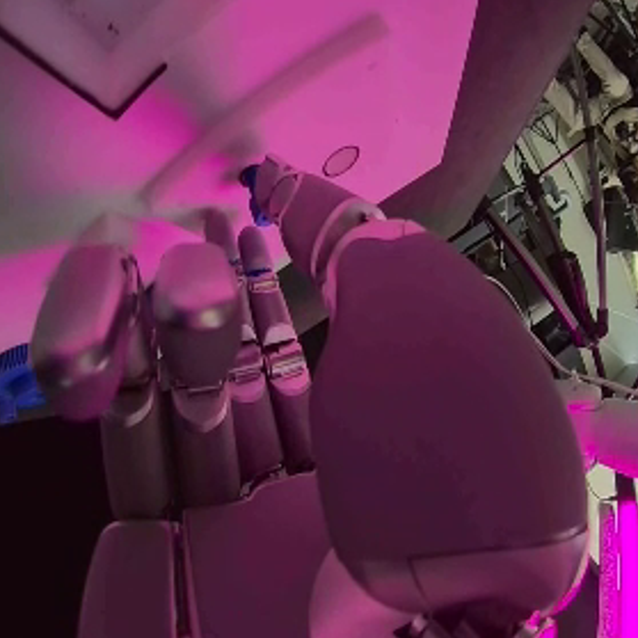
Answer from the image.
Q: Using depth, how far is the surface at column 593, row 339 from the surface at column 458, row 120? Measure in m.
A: roughly 0.655 m
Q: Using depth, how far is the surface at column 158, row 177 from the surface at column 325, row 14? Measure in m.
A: roughly 0.079 m
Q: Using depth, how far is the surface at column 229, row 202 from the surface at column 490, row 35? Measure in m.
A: roughly 0.158 m
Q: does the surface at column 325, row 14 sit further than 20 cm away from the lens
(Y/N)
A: N
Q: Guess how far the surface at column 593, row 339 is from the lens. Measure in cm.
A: roughly 53.7 cm
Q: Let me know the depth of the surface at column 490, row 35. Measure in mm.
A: roughly 122 mm
